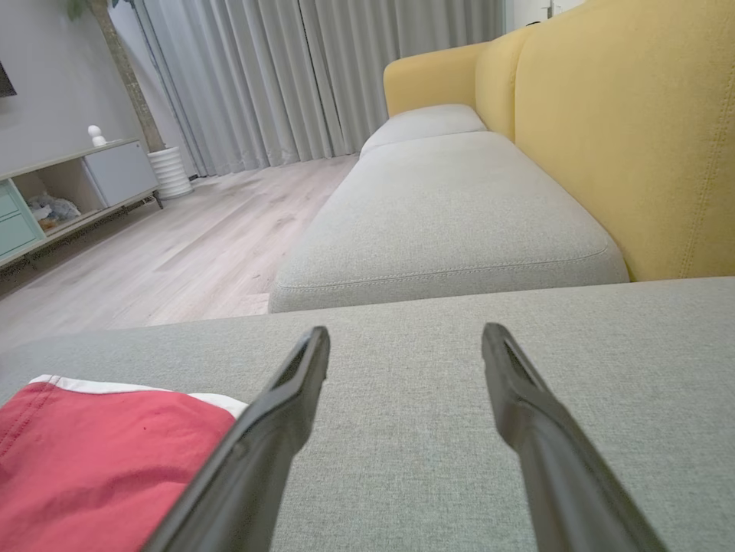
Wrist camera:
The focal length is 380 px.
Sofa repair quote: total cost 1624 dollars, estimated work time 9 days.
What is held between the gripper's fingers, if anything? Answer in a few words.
Nothing, it is empty.

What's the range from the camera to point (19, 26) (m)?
2.43 metres.

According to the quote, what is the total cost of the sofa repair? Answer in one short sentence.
The total cost of the sofa repair is 1624 dollars.

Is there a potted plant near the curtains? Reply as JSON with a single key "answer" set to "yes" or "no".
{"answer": "yes"}

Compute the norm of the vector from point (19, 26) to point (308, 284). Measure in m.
3.13 metres.

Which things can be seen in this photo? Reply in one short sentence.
The photo shows a yellow and grey sofa, a red and white cloth item, grey curtains, a potted plant, a low cabinet and two gripper fingers.

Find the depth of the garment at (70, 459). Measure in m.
0.22 metres.

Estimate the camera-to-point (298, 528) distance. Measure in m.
0.20 metres.

